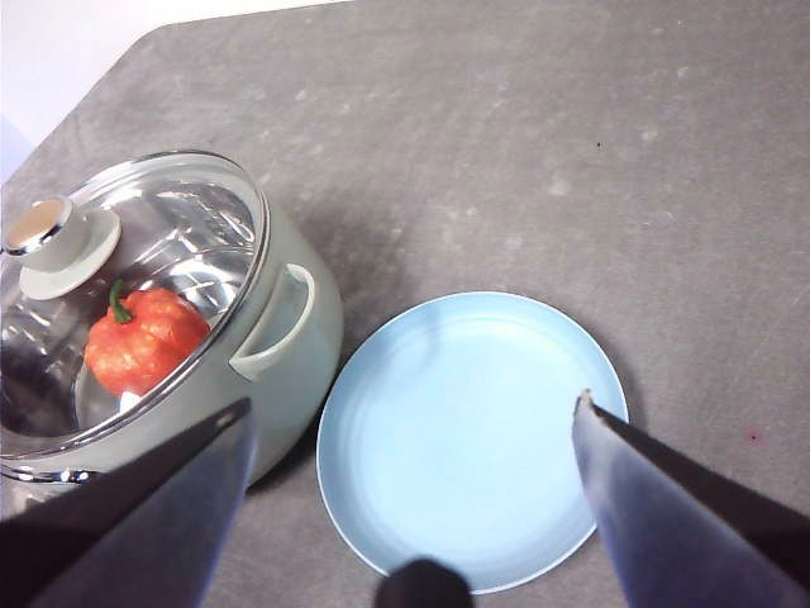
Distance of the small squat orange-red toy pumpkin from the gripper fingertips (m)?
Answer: 0.304m
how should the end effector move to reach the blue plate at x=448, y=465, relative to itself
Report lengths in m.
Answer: 0.022m to the right, 0.160m down, 0.192m forward
